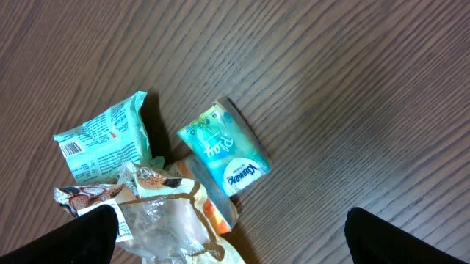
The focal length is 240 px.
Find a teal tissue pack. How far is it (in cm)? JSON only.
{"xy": [223, 150], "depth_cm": 19.8}
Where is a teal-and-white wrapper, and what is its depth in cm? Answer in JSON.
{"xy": [106, 139], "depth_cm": 22.5}
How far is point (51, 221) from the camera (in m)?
0.287
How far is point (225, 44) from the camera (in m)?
0.213
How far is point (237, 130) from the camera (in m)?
0.195
